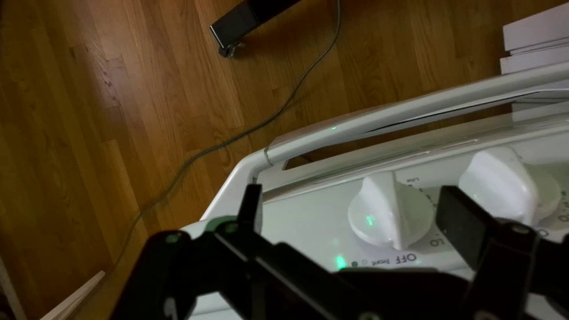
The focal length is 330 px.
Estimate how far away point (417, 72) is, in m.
1.02
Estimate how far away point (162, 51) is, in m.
1.08
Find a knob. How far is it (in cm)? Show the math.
Position in the image: (390, 209)
Opposite edges: (358, 192), (422, 236)
Apparent size = √((422 - 358)² + (236 - 192)²) = 78 px
Actual size ≈ 4.7 cm
Depth = focal length · actual size / apparent size = 330 · 4.7 / 78 = 19.9 cm
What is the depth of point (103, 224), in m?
1.24
